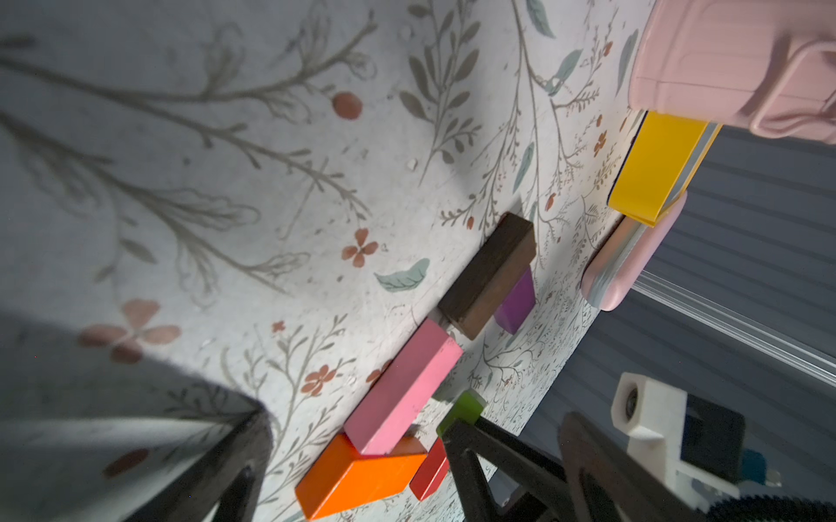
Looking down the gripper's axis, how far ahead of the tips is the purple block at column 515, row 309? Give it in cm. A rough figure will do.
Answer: 9
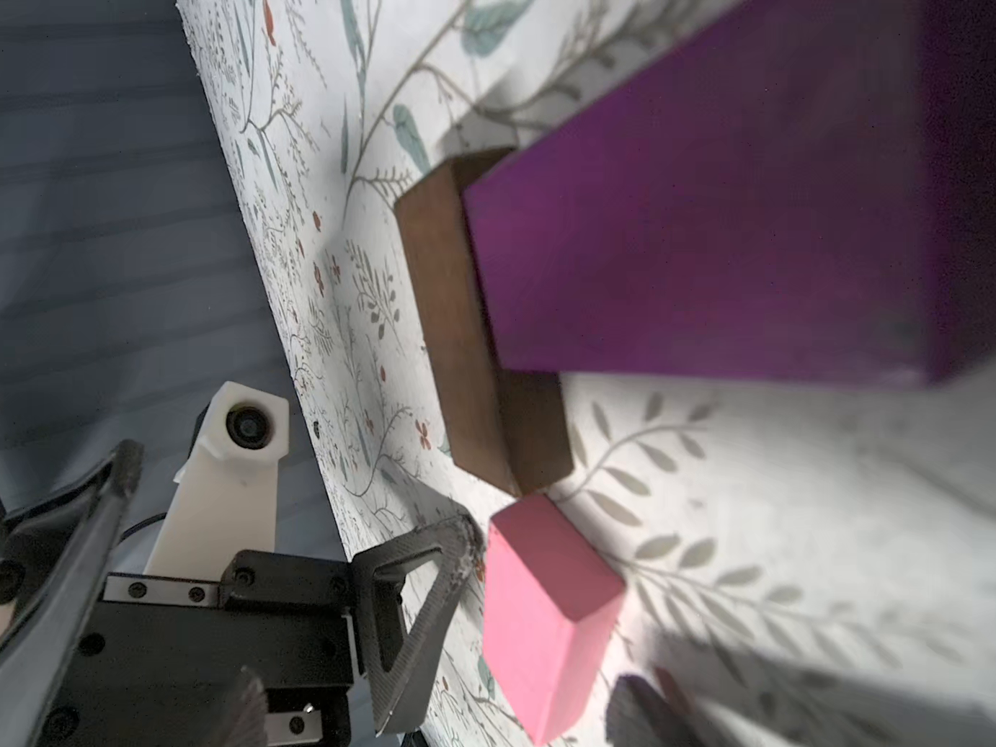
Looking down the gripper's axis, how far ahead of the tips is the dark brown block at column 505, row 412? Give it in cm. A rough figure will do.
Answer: 2
